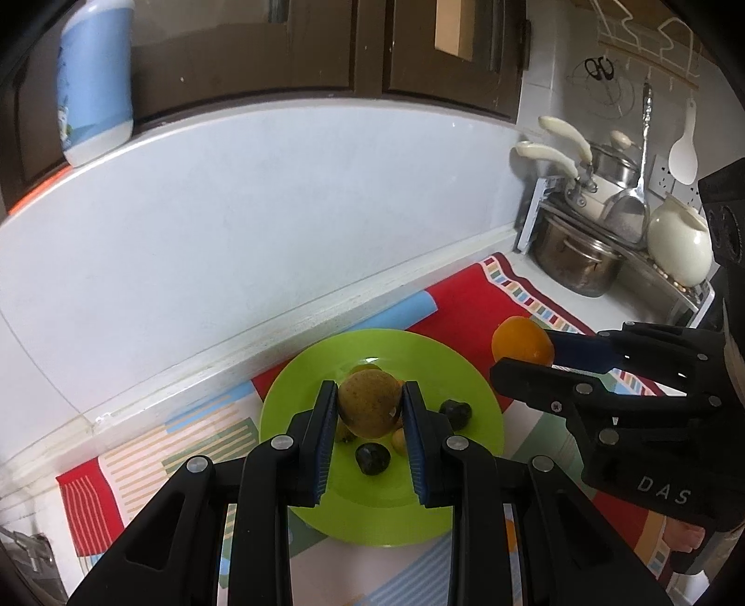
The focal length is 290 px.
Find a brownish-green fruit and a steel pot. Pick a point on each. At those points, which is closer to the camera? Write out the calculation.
Brownish-green fruit: pixel (368, 394), depth ≈ 10.6 cm
Steel pot: pixel (583, 264), depth ≈ 39.3 cm
Comparison: 10.6 < 39.3
Answer: brownish-green fruit
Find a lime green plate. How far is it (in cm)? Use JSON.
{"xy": [366, 510], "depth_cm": 18.4}
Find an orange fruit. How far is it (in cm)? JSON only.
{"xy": [518, 337], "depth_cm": 12.3}
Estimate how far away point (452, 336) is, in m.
0.338
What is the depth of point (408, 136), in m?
0.237
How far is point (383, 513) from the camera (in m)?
0.182
